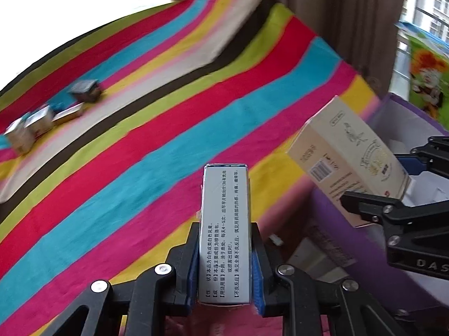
Is the narrow grey-white medicine box at [225, 231] more than 1 cm in width? Answer yes or no.
yes
How far off is the purple box at [374, 259] from whoever took this picture, in cm? Number only.
15.8
